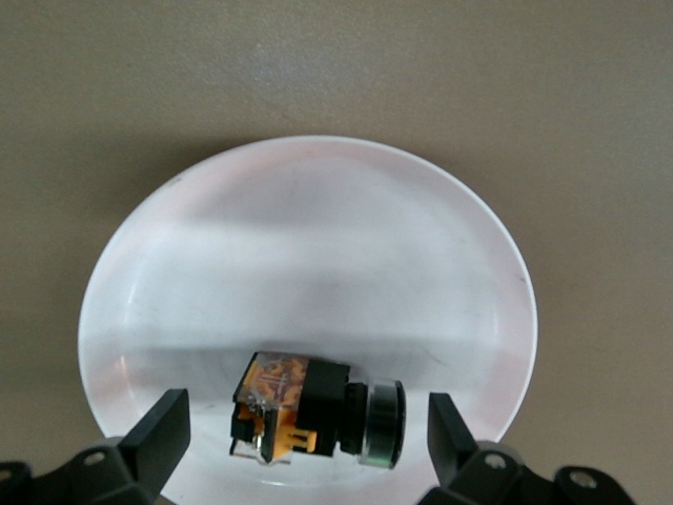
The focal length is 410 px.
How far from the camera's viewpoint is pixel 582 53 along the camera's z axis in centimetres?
15.7

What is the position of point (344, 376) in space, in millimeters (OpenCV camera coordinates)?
(2, 51, 171)

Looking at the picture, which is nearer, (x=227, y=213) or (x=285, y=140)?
(x=285, y=140)

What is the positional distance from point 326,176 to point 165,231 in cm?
6.6

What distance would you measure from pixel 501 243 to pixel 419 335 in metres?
0.056

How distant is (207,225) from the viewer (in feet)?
0.528

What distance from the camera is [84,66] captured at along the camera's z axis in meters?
0.144

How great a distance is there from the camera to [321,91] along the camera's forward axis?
0.153 meters

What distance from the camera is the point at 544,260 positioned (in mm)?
183

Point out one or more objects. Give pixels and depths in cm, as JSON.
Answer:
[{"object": "orange switch", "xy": [287, 419], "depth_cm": 15.2}]

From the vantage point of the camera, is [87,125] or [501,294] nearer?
[87,125]

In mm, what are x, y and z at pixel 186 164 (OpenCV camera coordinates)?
(-59, -35, 158)

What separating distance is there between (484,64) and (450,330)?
0.113 m

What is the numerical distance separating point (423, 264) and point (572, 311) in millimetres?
80

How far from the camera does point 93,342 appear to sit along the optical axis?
0.518 feet

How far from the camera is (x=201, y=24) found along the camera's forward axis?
143 mm

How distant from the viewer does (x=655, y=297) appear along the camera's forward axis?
194mm
